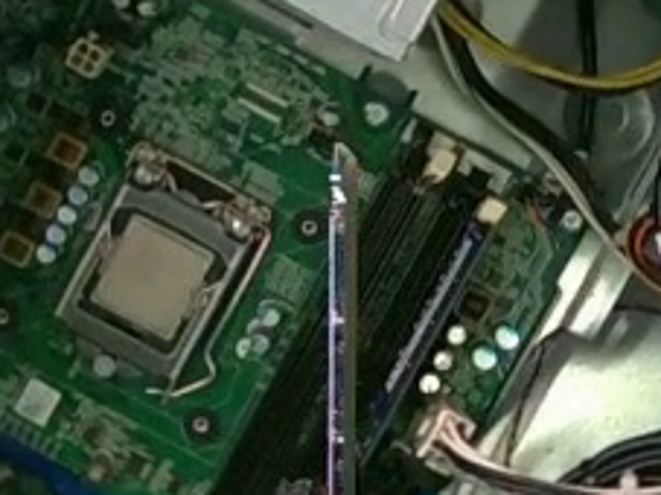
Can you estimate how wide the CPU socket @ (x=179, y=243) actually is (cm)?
4.9 cm
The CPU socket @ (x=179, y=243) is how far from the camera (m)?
0.373 m
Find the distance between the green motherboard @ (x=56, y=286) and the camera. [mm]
379 mm
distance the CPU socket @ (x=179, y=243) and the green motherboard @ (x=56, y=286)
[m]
0.044 m
